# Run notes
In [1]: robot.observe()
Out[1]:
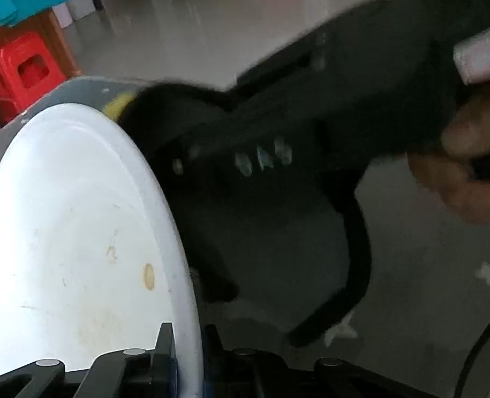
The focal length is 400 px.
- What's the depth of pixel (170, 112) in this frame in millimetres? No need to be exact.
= 159
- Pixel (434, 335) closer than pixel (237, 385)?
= No
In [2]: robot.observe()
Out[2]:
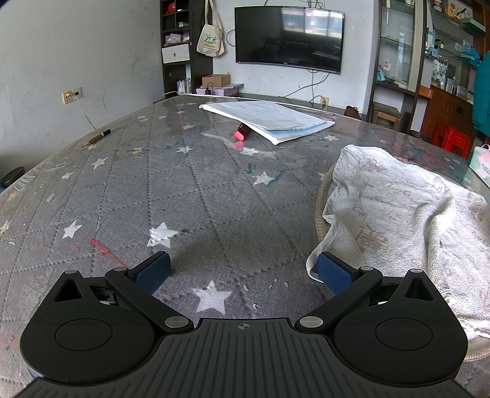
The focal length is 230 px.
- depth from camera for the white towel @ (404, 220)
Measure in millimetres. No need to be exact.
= 191
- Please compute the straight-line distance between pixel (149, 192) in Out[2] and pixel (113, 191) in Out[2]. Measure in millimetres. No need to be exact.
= 47
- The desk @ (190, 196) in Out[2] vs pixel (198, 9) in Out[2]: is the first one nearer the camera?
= Yes
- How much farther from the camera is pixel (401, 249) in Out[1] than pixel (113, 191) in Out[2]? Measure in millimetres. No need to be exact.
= 38
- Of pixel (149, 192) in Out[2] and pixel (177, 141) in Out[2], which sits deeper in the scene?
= pixel (177, 141) in Out[2]
